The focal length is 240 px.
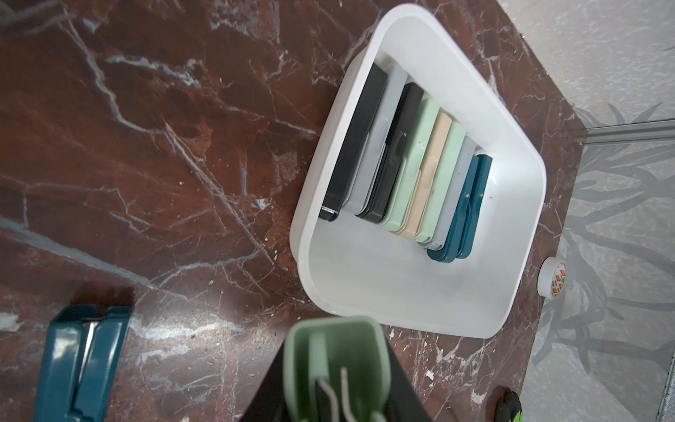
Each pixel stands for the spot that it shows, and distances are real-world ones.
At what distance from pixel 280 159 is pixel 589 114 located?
30.17 inches

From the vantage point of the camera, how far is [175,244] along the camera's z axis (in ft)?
0.63

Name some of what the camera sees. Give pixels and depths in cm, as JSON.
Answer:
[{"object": "box", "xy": [511, 146], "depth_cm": 32.1}]

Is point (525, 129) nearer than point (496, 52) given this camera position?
No

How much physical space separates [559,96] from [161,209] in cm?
71.4

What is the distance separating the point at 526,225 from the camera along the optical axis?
35.8 centimetres

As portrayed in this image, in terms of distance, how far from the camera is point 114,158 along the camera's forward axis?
167mm

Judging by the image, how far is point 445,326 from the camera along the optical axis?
272mm

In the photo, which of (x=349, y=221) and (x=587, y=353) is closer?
(x=349, y=221)

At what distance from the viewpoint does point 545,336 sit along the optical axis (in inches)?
24.49

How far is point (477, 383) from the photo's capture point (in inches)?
18.71

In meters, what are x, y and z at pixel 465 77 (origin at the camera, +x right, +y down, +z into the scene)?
(0.132, -0.126, 0.240)

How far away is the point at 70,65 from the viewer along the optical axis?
151mm

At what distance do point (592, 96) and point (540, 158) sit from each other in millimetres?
376

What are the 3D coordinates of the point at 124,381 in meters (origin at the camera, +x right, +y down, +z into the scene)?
(-0.167, 0.127, 0.186)

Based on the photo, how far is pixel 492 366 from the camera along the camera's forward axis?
1.645ft

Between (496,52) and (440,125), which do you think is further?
(496,52)

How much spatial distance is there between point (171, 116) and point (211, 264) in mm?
116
